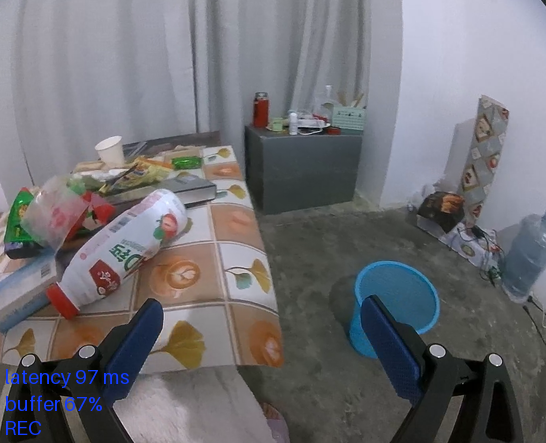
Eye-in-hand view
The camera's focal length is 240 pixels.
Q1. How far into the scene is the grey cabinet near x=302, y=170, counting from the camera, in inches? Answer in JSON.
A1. {"answer_in": 46.5}

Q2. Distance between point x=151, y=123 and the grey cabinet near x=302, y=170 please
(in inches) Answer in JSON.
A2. {"answer_in": 32.7}

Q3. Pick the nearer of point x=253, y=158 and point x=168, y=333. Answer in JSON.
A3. {"answer": "point x=168, y=333"}

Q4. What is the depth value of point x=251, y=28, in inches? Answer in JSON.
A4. {"answer_in": 39.0}

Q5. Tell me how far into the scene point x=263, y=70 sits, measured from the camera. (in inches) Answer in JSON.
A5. {"answer_in": 45.5}

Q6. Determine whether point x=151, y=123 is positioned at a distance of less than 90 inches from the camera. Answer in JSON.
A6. {"answer": true}

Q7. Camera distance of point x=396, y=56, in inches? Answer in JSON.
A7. {"answer_in": 36.7}

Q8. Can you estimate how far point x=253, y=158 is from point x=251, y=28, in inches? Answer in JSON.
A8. {"answer_in": 29.0}

